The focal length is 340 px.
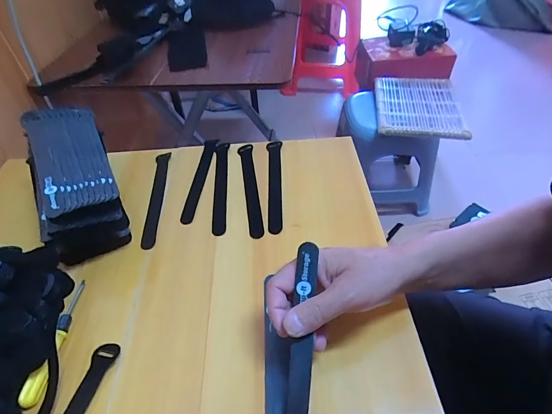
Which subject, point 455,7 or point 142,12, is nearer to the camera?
point 142,12

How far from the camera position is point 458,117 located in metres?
0.901

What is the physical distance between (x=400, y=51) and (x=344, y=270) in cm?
108.1

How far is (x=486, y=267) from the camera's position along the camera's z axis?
34.3 cm

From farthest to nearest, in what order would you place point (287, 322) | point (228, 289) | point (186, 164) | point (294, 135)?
point (294, 135)
point (186, 164)
point (228, 289)
point (287, 322)

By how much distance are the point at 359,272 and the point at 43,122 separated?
1.469 ft

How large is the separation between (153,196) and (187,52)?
23.14 inches

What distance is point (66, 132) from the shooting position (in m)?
0.452

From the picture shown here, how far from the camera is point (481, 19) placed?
2.141 meters

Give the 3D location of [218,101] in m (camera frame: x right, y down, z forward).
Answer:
(-0.260, -0.478, 1.539)

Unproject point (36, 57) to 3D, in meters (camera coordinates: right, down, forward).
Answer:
(-0.664, -0.414, 0.946)

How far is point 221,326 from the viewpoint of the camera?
34.7 cm

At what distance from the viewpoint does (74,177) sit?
40.6 centimetres

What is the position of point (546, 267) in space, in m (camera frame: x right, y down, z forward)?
(0.281, 0.063, 0.355)

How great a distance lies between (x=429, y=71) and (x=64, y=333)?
1.187 m

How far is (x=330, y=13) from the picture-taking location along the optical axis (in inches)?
71.97

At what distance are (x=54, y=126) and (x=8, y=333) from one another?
10.70 inches

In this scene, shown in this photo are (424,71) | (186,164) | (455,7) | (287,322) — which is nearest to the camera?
(287,322)

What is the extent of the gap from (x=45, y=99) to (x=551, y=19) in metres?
2.673

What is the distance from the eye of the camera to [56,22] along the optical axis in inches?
34.05

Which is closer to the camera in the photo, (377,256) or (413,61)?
(377,256)

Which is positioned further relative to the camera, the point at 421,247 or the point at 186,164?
the point at 186,164

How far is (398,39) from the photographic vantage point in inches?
44.78
